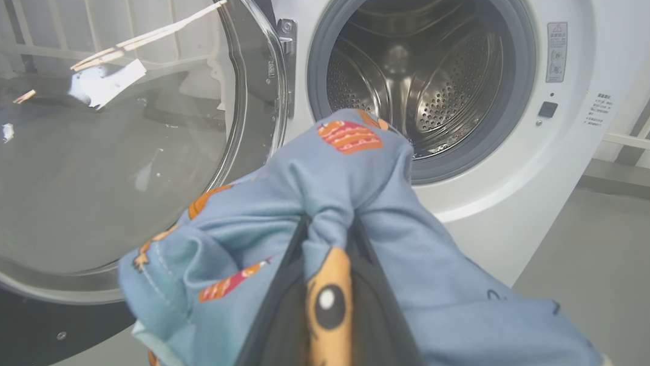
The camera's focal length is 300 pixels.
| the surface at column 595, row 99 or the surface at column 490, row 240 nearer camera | The surface at column 595, row 99 |
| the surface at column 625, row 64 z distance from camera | 35.3 centimeters |
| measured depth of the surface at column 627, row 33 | 33.4 centimeters |
